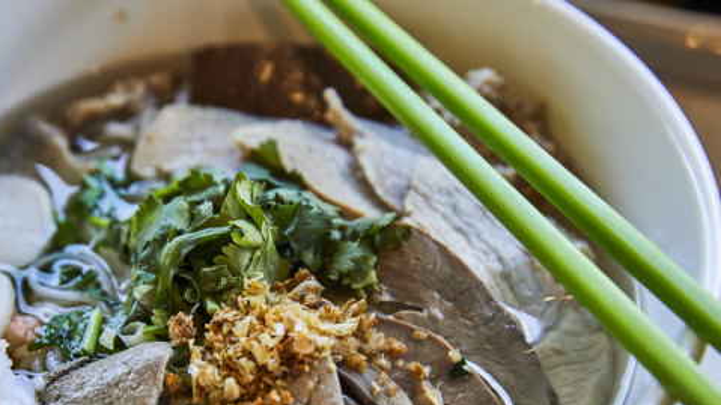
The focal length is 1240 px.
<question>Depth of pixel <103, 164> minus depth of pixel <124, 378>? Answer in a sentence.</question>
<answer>The gap is 7.1 cm.</answer>
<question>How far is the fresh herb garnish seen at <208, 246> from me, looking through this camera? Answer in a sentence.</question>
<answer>It's roughly 23.7 cm from the lens.</answer>
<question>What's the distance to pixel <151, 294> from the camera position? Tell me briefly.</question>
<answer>Roughly 24.0 cm.</answer>
